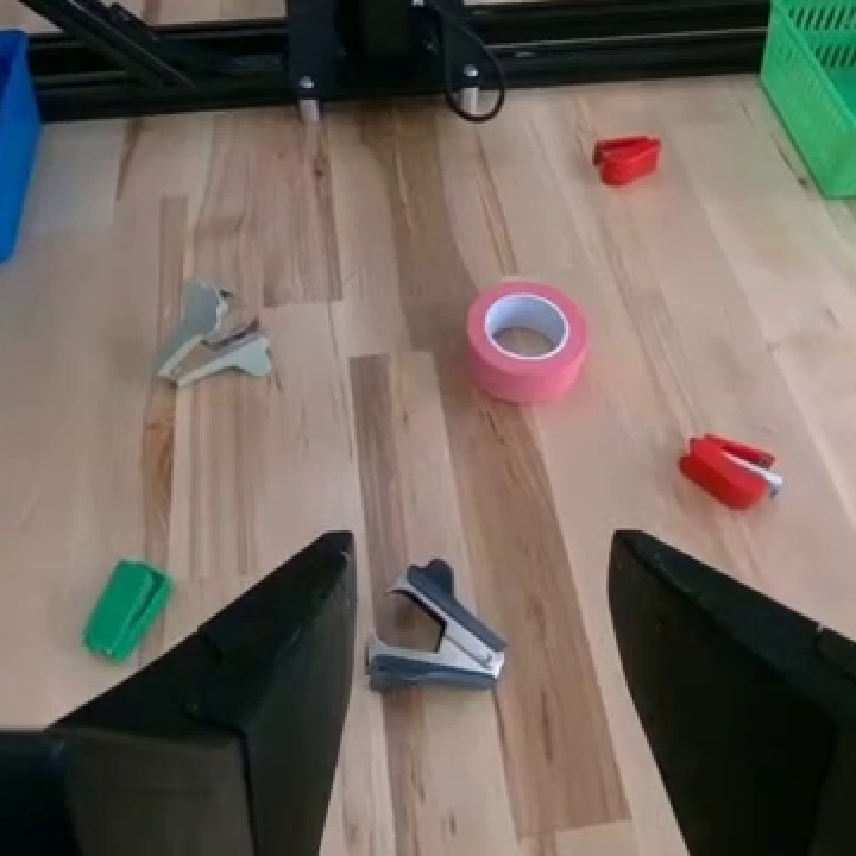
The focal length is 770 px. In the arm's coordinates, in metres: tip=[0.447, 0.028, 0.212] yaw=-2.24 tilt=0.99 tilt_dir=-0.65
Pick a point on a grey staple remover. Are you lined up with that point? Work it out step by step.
Grey staple remover: at (464, 662)
Spot straight below the gripper: (469, 826)
Error right in the picture ≈ 0.000 m
Error up in the picture ≈ 0.057 m
Picture right, in the arm's axes = (cos(yaw), sin(yaw)) = (cos(-2.24), sin(-2.24)) = (-0.620, -0.784)
Picture up, in the arm's axes = (-sin(yaw), cos(yaw)) = (0.784, -0.620)
Move = error right × picture right + error up × picture up = 0.000 × (-0.620, -0.784) + 0.057 × (0.784, -0.620) = (0.045, -0.035) m
New position = tip + move = (0.447, 0.028) + (0.045, -0.035) = (0.492, -0.007) m
Distance to move = √(0.045² + (-0.035)²) = 0.057 m
Lined up (within 0.02 m)? 0.057 ≥ 0.02, so no
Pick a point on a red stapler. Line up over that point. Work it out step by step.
Red stapler: at (731, 469)
Spot straight below the gripper: (469, 826)
Error right in the picture ≈ 0.124 m
Error up in the picture ≈ 0.144 m
Picture right, in the arm's axes = (cos(yaw), sin(yaw)) = (cos(-2.24), sin(-2.24)) = (-0.620, -0.784)
Picture up, in the arm's axes = (-sin(yaw), cos(yaw)) = (0.784, -0.620)
Move = error right × picture right + error up × picture up = 0.124 × (-0.620, -0.784) + 0.144 × (0.784, -0.620) = (0.036, -0.186) m
New position = tip + move = (0.447, 0.028) + (0.036, -0.186) = (0.483, -0.158) m
Distance to move = √(0.036² + (-0.186)²) = 0.189 m
Lined up before the move (within 0.02 m)? 0.189 ≥ 0.02, so no
